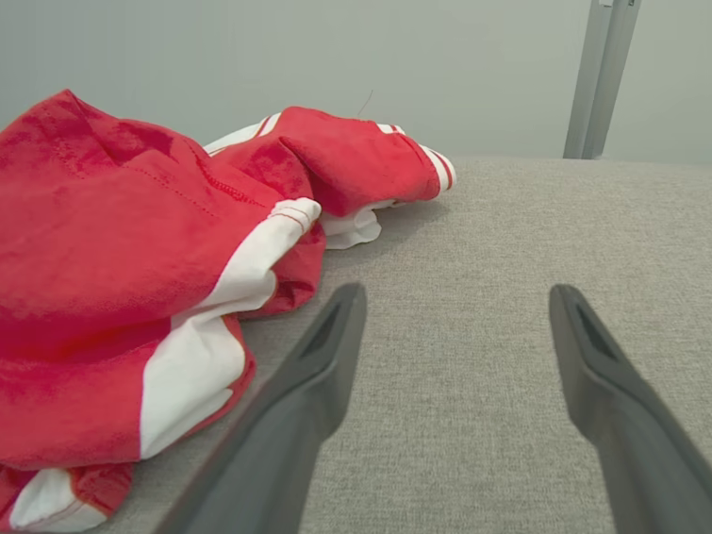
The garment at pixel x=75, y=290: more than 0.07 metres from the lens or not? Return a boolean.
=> True
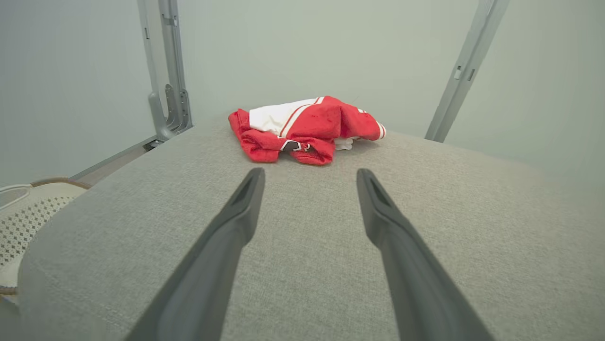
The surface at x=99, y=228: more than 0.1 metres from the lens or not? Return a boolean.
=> True
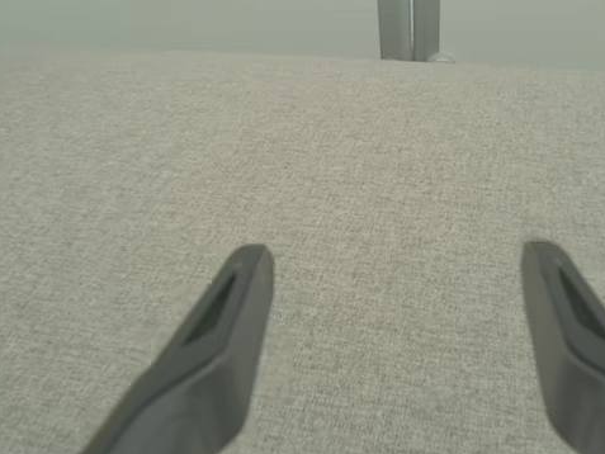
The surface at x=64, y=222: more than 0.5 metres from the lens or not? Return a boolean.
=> False
